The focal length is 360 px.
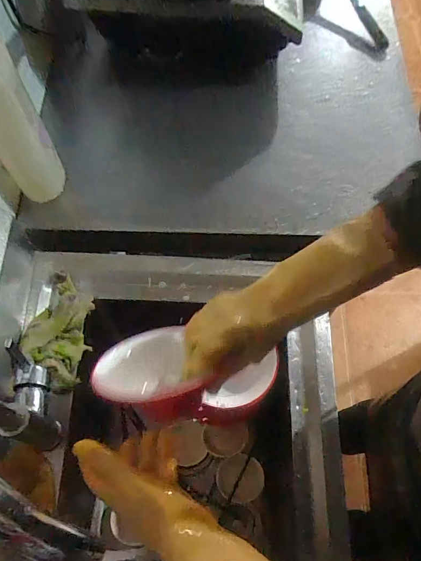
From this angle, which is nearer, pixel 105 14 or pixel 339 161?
pixel 339 161

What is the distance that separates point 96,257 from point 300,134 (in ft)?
1.422

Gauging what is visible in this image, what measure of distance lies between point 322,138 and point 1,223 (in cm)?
56.0

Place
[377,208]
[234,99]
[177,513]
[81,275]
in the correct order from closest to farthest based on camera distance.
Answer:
[177,513], [377,208], [81,275], [234,99]

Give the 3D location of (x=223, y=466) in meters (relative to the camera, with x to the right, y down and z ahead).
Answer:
(0.023, 0.338, 0.599)

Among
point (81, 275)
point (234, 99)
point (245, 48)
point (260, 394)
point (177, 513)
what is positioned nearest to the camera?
point (177, 513)

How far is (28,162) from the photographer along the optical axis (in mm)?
617

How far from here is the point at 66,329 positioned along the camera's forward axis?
0.543 meters

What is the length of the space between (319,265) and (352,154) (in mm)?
407

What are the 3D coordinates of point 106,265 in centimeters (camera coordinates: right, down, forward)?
(-16.2, -1.5, 59.8)

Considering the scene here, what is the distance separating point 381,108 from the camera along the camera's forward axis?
79.7cm

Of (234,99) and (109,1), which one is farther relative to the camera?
(234,99)

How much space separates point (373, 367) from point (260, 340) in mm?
1093

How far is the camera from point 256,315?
382 millimetres

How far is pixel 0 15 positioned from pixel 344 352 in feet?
3.945

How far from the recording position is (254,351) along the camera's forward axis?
0.394 metres

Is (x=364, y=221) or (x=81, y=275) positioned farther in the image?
(x=81, y=275)

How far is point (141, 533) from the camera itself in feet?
1.020

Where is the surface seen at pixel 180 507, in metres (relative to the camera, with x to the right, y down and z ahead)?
(-0.030, 0.217, 0.309)

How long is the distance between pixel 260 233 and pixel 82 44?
22.30 inches

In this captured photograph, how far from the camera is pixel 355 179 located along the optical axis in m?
0.688

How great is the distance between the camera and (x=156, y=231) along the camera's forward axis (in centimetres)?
62.8

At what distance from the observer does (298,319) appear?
1.295ft
